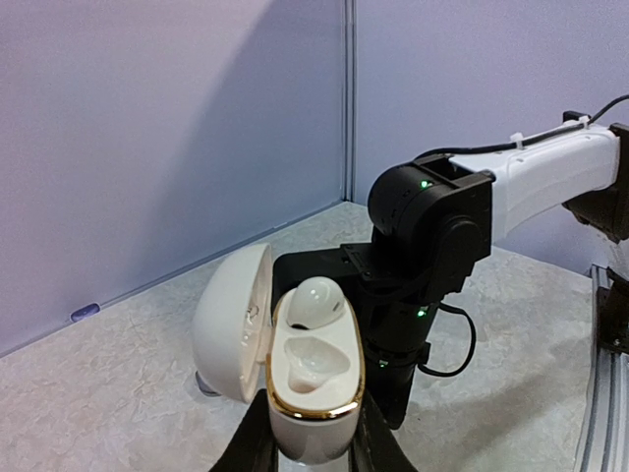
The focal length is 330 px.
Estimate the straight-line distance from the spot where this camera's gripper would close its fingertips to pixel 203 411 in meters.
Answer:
0.328

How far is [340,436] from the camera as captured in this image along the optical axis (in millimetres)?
63

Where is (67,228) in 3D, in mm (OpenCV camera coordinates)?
(-414, -4, 464)

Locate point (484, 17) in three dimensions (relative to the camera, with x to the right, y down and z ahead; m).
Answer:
(0.396, -0.491, 0.592)

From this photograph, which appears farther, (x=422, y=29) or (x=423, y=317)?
(x=422, y=29)

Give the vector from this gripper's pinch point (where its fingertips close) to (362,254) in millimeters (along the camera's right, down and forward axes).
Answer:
(35, -36, 139)

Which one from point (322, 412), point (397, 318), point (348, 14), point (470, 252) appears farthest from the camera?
point (348, 14)

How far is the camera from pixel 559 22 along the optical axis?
48.2 cm

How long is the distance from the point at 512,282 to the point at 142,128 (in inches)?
29.53

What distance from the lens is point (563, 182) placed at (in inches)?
8.22

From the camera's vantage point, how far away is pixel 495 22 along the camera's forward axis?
0.579 meters

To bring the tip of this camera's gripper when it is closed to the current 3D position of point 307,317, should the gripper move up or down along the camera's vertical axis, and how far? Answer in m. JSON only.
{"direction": "up", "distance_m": 0.031}

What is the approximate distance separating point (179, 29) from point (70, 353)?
0.586 meters

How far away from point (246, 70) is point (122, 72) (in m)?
0.270

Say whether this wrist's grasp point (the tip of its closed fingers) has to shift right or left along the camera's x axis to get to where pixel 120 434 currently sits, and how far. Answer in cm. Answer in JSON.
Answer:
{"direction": "left", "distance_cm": 22.6}

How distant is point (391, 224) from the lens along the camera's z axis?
0.681ft

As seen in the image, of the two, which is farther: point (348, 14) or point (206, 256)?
point (348, 14)

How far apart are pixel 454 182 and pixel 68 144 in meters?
0.547

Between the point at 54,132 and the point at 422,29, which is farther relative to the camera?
the point at 422,29

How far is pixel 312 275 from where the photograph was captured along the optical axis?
0.203 metres

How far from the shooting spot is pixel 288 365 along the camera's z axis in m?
0.071

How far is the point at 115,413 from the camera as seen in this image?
12.81 inches

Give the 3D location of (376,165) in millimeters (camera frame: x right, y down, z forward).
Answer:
(189, -189, 950)

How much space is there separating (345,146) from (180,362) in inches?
29.87

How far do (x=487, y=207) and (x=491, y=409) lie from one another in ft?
0.955

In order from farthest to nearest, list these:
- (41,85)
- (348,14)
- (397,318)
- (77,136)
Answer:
(348,14) → (77,136) → (41,85) → (397,318)

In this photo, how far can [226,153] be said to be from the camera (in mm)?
676
